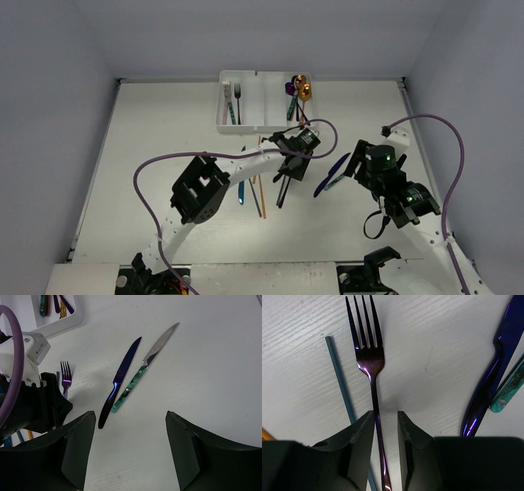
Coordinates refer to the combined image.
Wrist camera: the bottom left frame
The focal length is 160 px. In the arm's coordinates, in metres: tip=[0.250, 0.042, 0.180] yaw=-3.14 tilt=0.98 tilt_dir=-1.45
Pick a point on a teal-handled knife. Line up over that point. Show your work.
Teal-handled knife: pixel (141, 374)
Where the gripper would land: (146, 413)
Gap right in the picture ≈ -0.009 m
Gap up in the picture ≈ 0.079 m
Picture right, in the arm's axes = (cos(yaw), sin(yaw)) = (cos(-3.14), sin(-3.14)) = (-1.000, -0.002)
Picture up, in the arm's axes = (-sin(yaw), cos(yaw)) = (0.002, -1.000)
Move = gap right × picture right + gap up × picture up = -0.009 × (-1.000, -0.002) + 0.079 × (0.002, -1.000) = (0.009, -0.079) m
Target = tip + move = (0.250, 0.042) + (0.009, -0.079) = (0.259, -0.037) m
Length of the move = √(0.009² + (-0.079)²) = 0.080 m
Lined up before the move (within 0.02 m)? 0.080 ≥ 0.02, so no
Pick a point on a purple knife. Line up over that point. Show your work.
Purple knife: pixel (121, 378)
Where the gripper would land: (146, 413)
Gap right in the picture ≈ -0.053 m
Gap up in the picture ≈ 0.072 m
Picture right, in the arm's axes = (cos(yaw), sin(yaw)) = (cos(-3.14), sin(-3.14)) = (-1.000, -0.002)
Picture up, in the arm's axes = (-sin(yaw), cos(yaw)) = (0.002, -1.000)
Move = gap right × picture right + gap up × picture up = -0.053 × (-1.000, -0.002) + 0.072 × (0.002, -1.000) = (0.053, -0.072) m
Target = tip + move = (0.250, 0.042) + (0.053, -0.072) = (0.303, -0.030) m
Length of the move = √(0.053² + (-0.072)²) = 0.089 m
Lined up before the move (within 0.02 m)? 0.089 ≥ 0.02, so no
